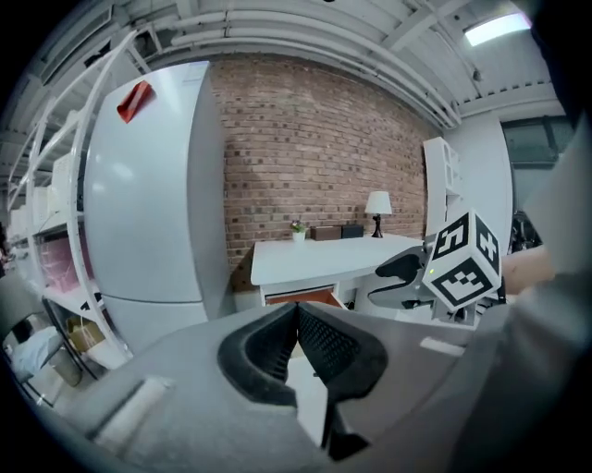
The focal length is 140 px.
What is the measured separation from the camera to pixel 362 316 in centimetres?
7.9

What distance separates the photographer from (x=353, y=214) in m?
1.205

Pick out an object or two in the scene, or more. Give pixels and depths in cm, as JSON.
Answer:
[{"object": "desk", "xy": [324, 260], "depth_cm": 63.1}]

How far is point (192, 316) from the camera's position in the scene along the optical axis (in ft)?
1.235

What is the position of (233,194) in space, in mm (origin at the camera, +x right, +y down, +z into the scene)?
(-441, -290, 928)

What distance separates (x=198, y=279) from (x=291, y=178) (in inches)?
35.29

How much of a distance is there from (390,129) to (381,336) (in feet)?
6.554

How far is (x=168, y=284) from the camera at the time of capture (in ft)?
1.124

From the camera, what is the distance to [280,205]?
102.7 centimetres

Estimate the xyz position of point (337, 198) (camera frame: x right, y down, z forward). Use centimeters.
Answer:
(34.9, -31.5, 113.9)

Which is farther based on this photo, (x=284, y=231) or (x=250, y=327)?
(x=284, y=231)

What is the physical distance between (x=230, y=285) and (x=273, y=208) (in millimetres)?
648

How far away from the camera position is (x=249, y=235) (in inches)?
39.31

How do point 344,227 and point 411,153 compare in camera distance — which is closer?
point 344,227

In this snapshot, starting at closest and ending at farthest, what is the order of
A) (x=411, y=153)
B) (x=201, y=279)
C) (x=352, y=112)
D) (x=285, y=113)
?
(x=201, y=279)
(x=285, y=113)
(x=352, y=112)
(x=411, y=153)

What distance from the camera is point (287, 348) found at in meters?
0.089

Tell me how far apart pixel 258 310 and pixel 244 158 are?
1075 millimetres

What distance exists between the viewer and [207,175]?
1.697 feet
